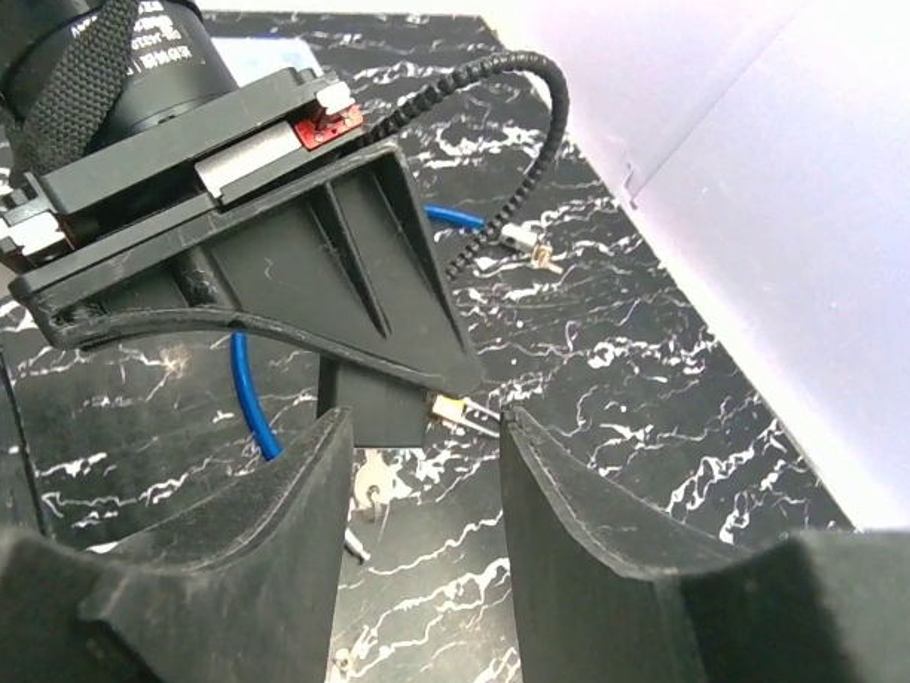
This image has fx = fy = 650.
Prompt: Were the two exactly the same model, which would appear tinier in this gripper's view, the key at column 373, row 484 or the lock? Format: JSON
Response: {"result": "the key"}

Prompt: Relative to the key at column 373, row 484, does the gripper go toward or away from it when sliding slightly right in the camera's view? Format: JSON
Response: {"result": "away from"}

